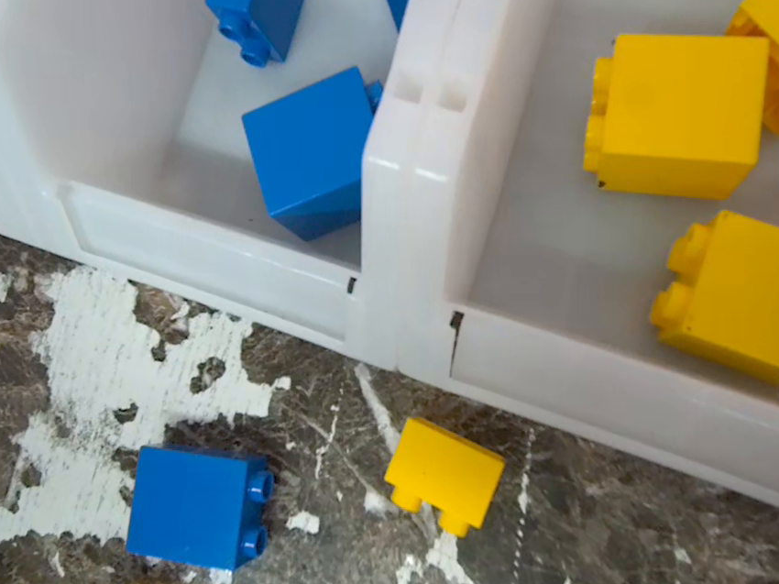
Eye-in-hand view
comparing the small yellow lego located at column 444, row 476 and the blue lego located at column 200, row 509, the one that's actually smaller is the small yellow lego.
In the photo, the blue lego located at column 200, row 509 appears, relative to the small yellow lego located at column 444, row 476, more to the left.
